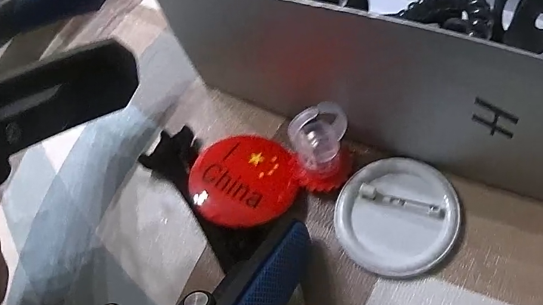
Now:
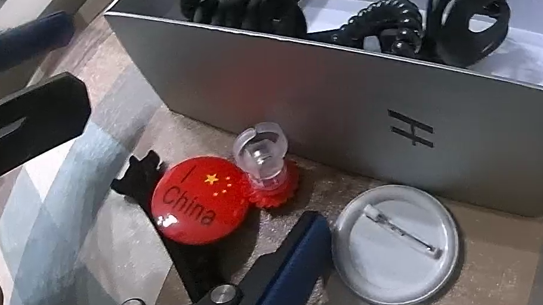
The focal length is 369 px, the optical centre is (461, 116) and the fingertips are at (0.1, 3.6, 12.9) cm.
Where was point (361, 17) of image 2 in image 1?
[421, 4]
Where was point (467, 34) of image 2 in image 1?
[533, 31]
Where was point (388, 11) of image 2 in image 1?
[453, 0]
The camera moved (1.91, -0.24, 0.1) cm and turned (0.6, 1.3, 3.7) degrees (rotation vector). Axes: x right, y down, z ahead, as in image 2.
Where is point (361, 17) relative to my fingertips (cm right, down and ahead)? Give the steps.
Match in image 1: (421, 4)
Lens distortion: too large to triangulate
Estimated depth ≈ 14.6 cm
Right of the camera ≈ -4.2 cm
Down from the camera ≈ -4.1 cm
From the fingertips = (right, down, depth) − fingertips = (-4.2, -4.1, 14.6) − (0.1, 3.6, 12.9) = (-4.3, -7.7, 1.7) cm
Is that point where the fingertips would close? no
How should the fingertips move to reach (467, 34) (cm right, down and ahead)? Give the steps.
Match in image 1: (533, 31)
Lens distortion: small
With the camera's turn undone = (533, 31) rotated by (-0.6, -1.3, -3.7) degrees = (519, 31)
Shift in x = 519 − 467 = 52 px
Pixels from centre = 519 − 461 = 58 px
Depth = (focal length × move right − pixels from centre × move ahead) / shift = (369 × 1.91 − 58 × 0.1) / 52 = (704.79 − 5.8) / 52 = 698.99 / 52 = 13.4 cm
Right of the camera = (x − centre x) × depth / focal length = (467 − 461) × 13.4 / 369 = 0.2 cm
Down from the camera = (y − centre y) × depth / focal length = (34 − 116) × 13.4 / 369 = -3.0 cm
From the fingertips = (right, down, depth) − fingertips = (0.2, -3.0, 13.4) − (0.1, 3.6, 12.9) = (0.1, -6.6, 0.5) cm
Is that point where the fingertips would close? no
